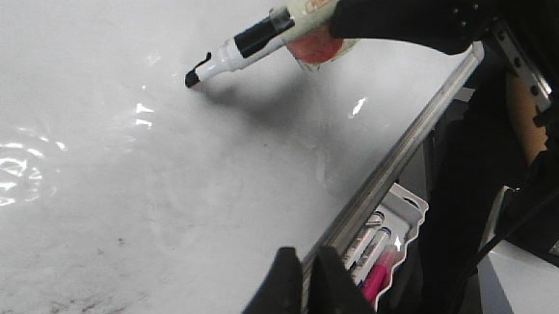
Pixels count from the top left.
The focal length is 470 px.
> vertical gripper-frame offset to the marker at 309,9?
Offset is 0.055 meters up.
> how much further does the gripper need to advance to be level with the marker at 309,9
0.117 meters in the pointing direction.
> Give me the side offset to the marker at 309,9, measured from the fingertips.
0.002 meters right, roughly.
